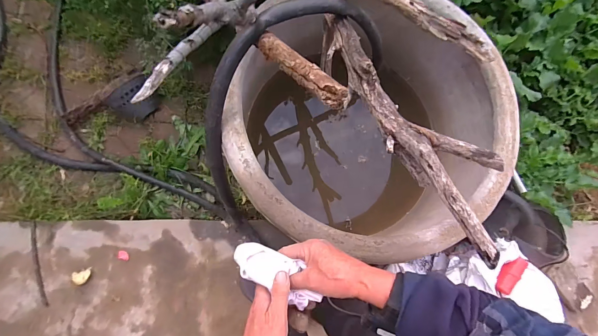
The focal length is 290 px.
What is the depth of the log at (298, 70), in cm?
53.7
